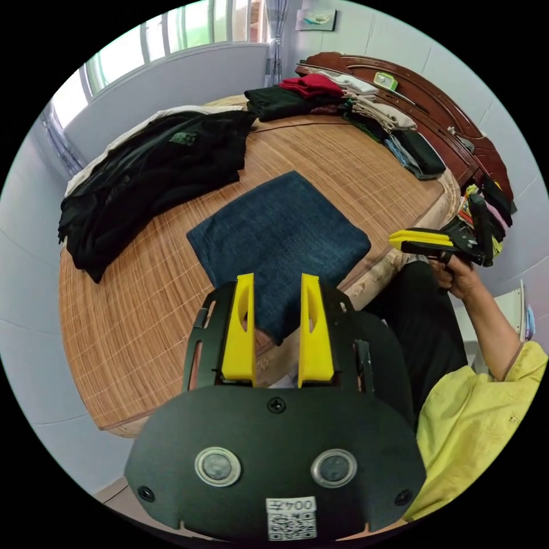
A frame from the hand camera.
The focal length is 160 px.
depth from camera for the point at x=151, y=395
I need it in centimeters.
The point at x=151, y=395 sits about 33.1 cm away.
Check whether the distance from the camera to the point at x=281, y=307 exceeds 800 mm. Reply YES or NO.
NO
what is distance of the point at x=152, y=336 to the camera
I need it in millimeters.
The camera is 388 mm from the point at x=152, y=336.
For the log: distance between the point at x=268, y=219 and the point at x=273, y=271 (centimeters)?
That's roughly 14.6 cm.
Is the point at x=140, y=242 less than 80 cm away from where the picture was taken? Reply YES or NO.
YES
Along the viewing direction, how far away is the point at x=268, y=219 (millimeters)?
The camera is 423 mm from the point at x=268, y=219.
